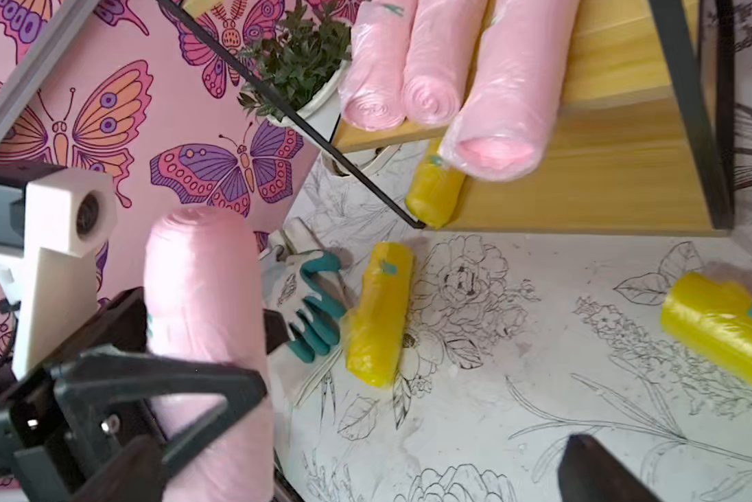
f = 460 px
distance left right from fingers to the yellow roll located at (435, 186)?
7.9 centimeters right
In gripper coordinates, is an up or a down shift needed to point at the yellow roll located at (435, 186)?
down
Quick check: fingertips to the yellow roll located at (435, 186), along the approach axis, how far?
39.3 centimeters
